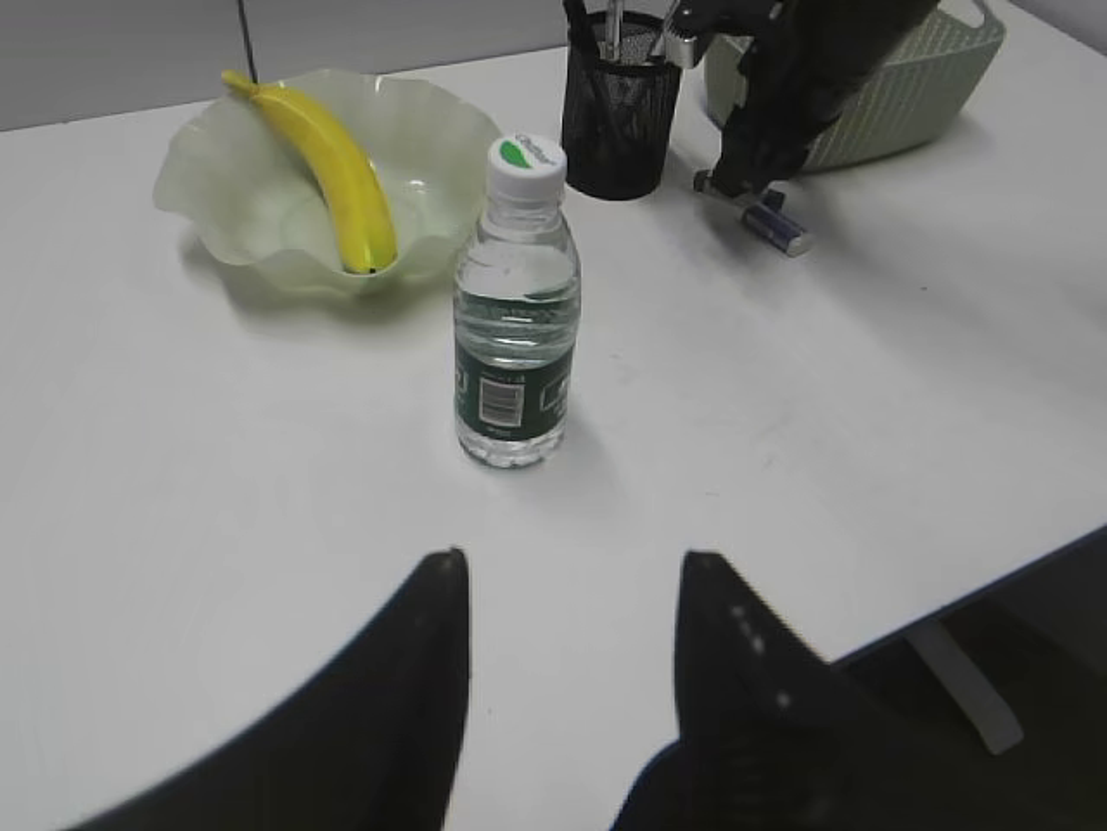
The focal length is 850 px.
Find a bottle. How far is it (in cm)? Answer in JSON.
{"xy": [514, 312], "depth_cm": 35.8}
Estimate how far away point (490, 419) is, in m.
0.403
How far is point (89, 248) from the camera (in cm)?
52.8
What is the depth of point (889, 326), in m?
0.534
